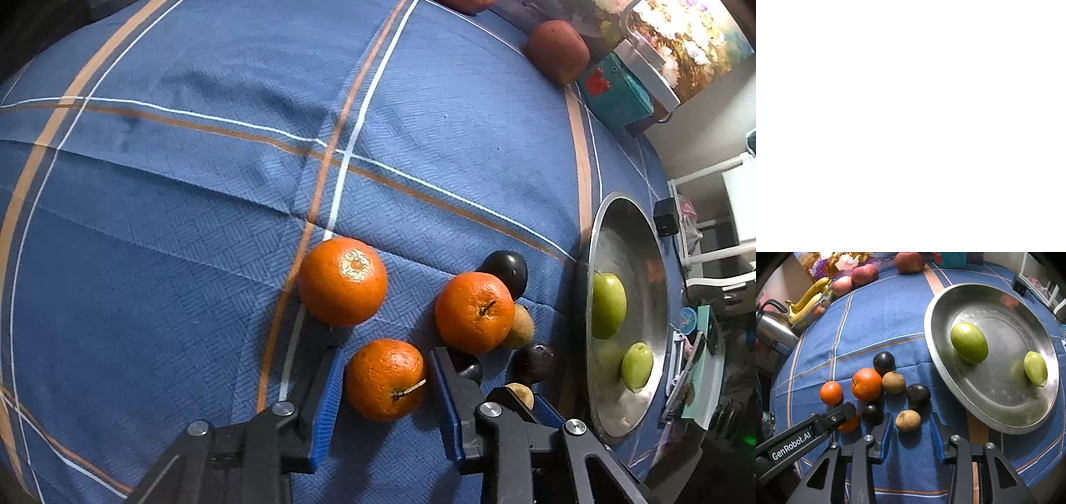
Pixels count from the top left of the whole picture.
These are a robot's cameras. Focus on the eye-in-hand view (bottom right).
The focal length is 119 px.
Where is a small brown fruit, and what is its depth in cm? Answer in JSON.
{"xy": [908, 420], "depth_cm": 11.3}
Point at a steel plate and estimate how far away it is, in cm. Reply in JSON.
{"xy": [949, 376], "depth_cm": 10.4}
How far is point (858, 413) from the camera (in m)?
0.15
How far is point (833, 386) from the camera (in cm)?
14.1
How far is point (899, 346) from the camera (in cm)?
15.6
